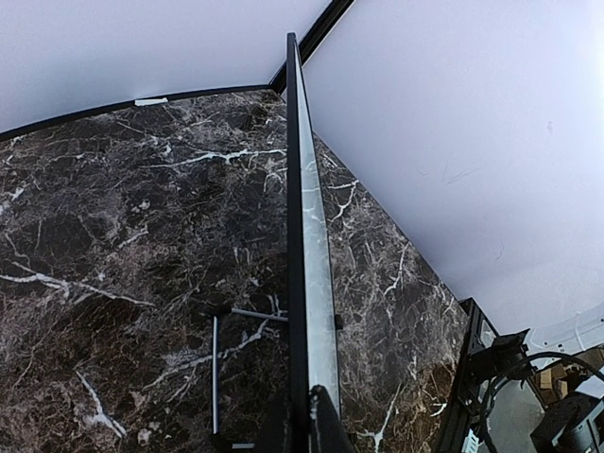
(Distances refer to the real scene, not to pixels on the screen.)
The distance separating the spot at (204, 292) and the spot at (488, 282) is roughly 668 mm.
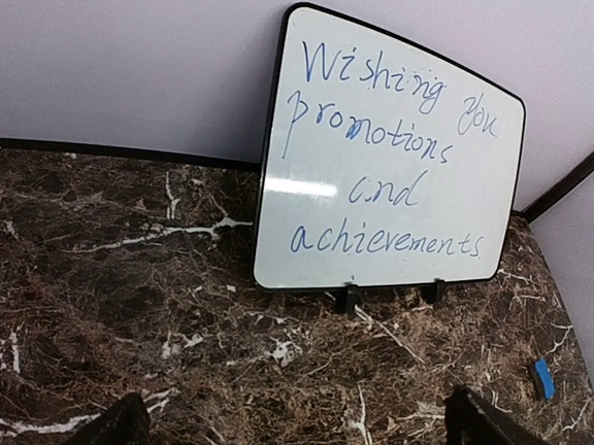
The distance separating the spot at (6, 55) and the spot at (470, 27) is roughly 550 mm.
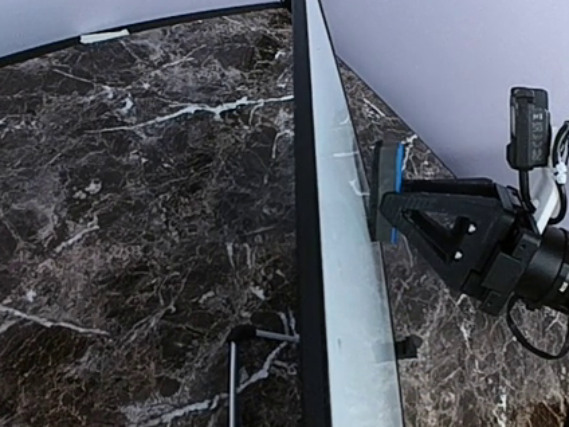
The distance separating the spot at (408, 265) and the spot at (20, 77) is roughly 446 mm.
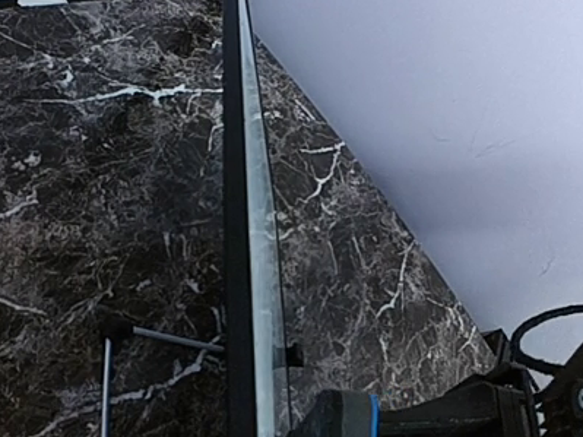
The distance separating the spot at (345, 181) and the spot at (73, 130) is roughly 374 mm.
